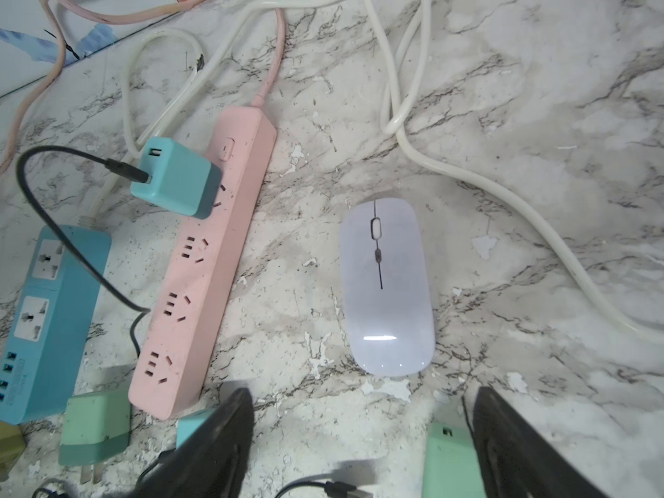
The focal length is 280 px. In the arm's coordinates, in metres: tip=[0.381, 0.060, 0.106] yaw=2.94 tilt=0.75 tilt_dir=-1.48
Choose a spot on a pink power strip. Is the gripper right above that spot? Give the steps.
Pink power strip: at (200, 276)
Spot straight below the gripper: (390, 370)
Offset right in the picture ~ -0.139 m
Offset up in the picture ~ 0.056 m
Picture right, in the arm's axes = (cos(yaw), sin(yaw)) = (cos(2.94), sin(2.94)) = (-0.980, 0.200)
Picture up, in the arm's axes = (-sin(yaw), cos(yaw)) = (-0.200, -0.980)
Move = offset right * picture right + offset up * picture up = -0.139 * (-0.980, 0.200) + 0.056 * (-0.200, -0.980) = (0.125, -0.083) m
Goal = tip + move = (0.381, 0.060) + (0.125, -0.083) = (0.506, -0.023) m
Length of the move = sqrt(0.125**2 + (-0.083)**2) = 0.150 m
Lined up (within 0.02 m)? 0.150 >= 0.02, so no
